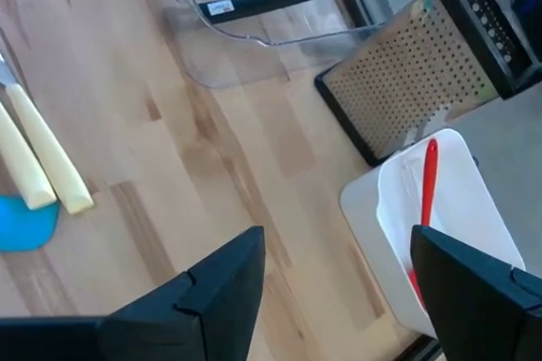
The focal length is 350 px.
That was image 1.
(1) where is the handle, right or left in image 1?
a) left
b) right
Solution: a)
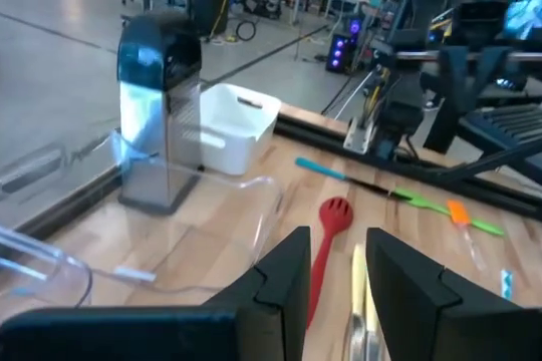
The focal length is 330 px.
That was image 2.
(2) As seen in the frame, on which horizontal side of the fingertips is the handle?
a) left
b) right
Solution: b)
